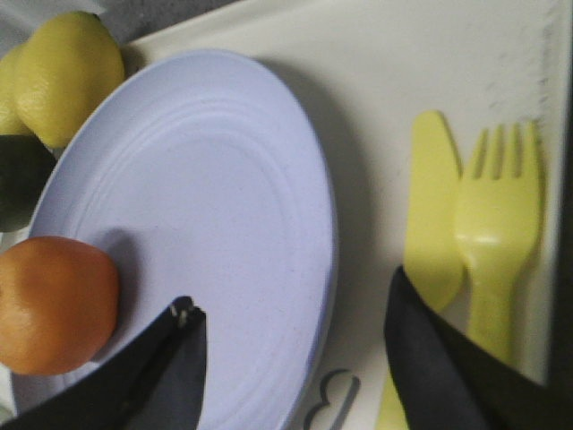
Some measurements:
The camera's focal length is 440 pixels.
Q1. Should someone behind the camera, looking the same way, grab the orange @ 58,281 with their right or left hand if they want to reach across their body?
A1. Right.

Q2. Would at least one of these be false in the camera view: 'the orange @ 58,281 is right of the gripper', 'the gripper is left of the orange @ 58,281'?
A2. Yes.

